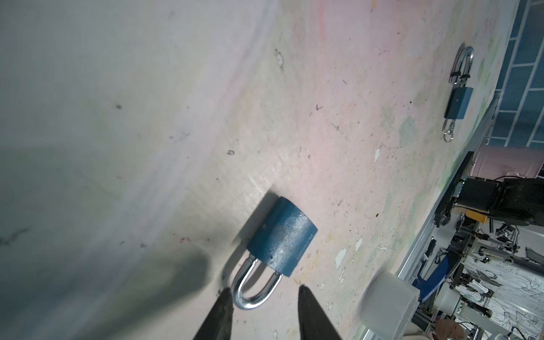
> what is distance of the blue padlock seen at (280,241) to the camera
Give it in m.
0.106 m
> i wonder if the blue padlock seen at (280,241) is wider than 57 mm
no
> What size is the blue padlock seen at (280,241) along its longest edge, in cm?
6.3 cm
